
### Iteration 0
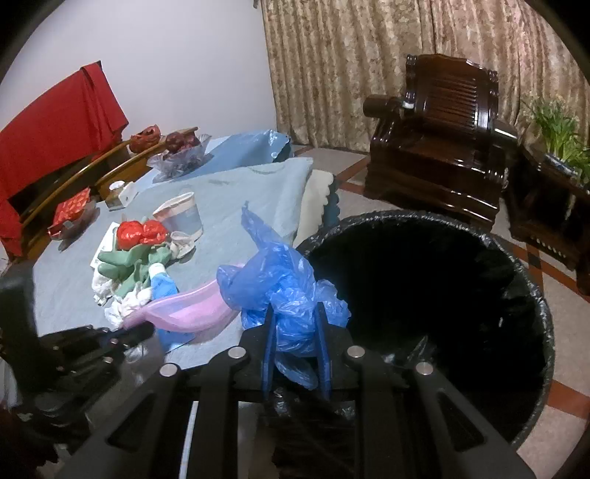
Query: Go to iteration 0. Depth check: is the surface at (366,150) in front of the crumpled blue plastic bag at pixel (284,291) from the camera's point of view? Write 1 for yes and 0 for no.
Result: 0
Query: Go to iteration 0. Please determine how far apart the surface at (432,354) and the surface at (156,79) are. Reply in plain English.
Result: Estimated: 2.3 m.

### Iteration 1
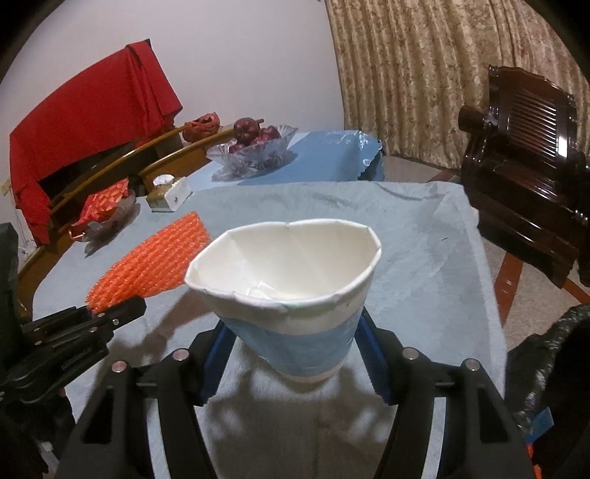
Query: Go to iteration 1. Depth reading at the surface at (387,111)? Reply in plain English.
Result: Approximately 1.7 m.
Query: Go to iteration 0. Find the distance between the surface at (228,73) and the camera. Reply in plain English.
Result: The camera is 1.7 m from the surface at (228,73).
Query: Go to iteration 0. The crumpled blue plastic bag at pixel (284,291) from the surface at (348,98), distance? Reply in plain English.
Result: Just about 2.2 m.
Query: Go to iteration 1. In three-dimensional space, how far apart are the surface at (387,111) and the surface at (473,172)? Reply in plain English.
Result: It comes to 1.3 m.
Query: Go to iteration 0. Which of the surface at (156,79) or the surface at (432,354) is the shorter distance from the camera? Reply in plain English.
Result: The surface at (432,354) is nearer.
